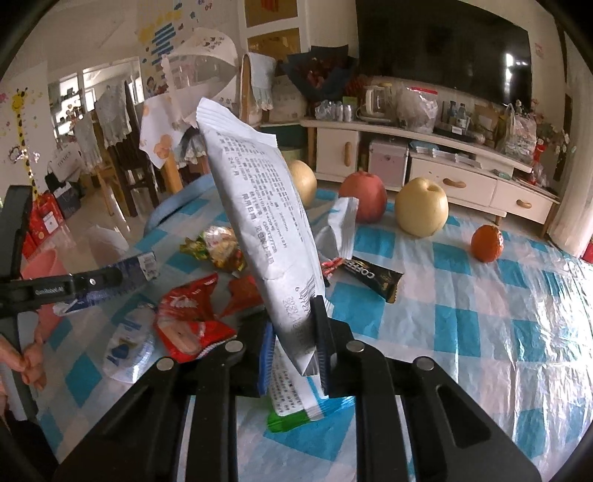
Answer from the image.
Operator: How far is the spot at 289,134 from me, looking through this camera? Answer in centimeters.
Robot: Around 133.9 cm.
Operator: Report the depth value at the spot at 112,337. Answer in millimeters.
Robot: 164 mm or so.
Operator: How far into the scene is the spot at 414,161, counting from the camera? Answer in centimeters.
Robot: Around 106.5 cm.
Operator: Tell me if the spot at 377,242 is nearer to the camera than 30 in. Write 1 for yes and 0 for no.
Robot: 1
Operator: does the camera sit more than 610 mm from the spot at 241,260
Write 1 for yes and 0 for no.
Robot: 0
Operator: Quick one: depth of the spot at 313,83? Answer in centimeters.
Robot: It's 105.8 cm away.
